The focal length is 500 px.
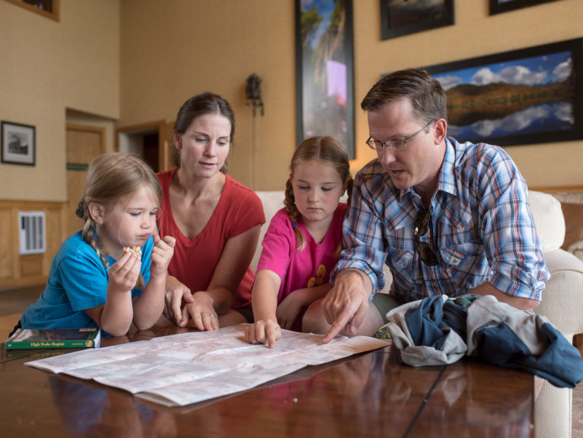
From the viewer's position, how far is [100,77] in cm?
757

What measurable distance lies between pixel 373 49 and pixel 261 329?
4.99 metres

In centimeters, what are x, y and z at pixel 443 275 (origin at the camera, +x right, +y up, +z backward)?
(47, -17, -154)

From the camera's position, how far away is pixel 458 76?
16.1ft

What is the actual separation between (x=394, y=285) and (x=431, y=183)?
0.40 meters

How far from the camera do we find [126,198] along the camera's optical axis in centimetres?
140

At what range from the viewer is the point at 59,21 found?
6979 millimetres

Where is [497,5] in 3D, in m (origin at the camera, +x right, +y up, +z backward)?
(1.93, 2.00, -4.71)

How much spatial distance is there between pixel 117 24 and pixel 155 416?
8326 millimetres

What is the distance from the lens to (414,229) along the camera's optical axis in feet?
5.05

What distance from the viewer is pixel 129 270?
46.1 inches

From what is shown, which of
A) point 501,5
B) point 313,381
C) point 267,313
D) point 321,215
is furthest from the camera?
point 501,5

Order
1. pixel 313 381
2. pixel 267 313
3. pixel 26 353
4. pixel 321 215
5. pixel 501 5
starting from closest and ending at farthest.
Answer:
pixel 313 381 < pixel 26 353 < pixel 267 313 < pixel 321 215 < pixel 501 5

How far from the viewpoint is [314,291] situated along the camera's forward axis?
159 centimetres

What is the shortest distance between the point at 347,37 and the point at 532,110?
2218 millimetres

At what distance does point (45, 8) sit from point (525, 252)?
24.4 feet

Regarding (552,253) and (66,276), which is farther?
(552,253)

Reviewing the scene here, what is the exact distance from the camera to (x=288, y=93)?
20.4ft

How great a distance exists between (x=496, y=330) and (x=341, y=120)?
5.05 m

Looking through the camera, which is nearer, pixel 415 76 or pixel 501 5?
pixel 415 76

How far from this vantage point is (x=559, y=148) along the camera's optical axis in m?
4.45

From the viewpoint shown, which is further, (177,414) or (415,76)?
(415,76)

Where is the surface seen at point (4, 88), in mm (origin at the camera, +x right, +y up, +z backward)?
(-3608, 1635, -6331)
